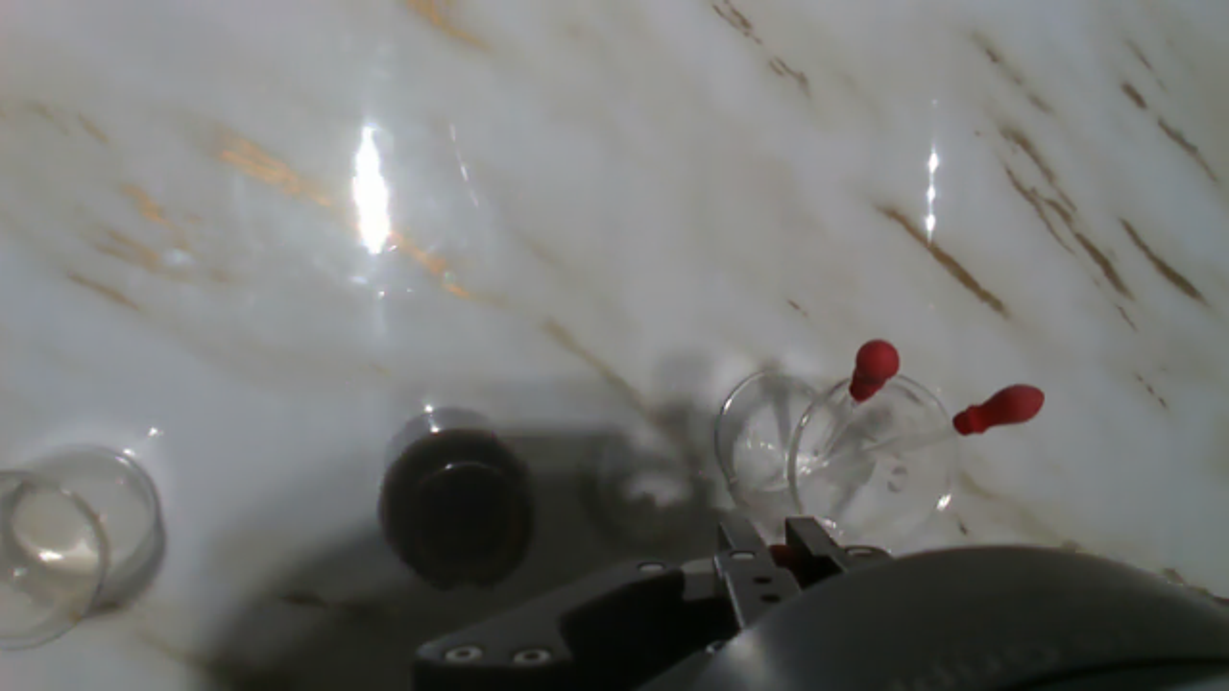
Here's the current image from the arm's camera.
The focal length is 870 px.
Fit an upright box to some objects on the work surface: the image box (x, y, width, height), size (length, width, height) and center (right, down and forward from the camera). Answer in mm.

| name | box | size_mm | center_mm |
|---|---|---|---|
| cup of dark liquid | [378, 407, 156, 182] | [48, 46, 100] | [-63, 53, 330] |

